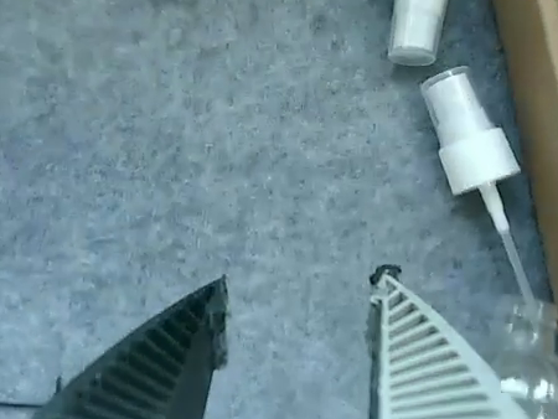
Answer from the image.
Input: Camera-to-pixel (306,67) range? (Unit: centimeters) Number only.
Output: 21.4
Input: Give me the range from the camera to pixel (180,74). (Unit: centimeters) Number only.
Output: 21.7
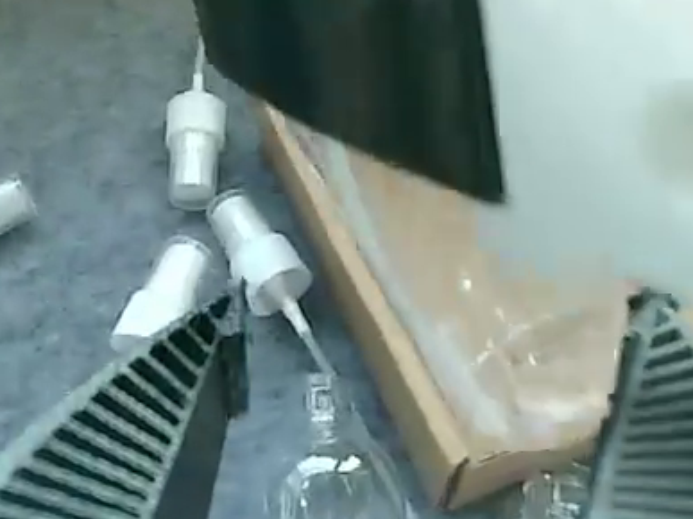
Input: Camera-to-pixel (237,192) range? (Unit: centimeters) Number only.
Output: 27.9
Input: Give me the range from the camera to pixel (452,27). (Unit: centimeters) Number only.
Output: 6.8
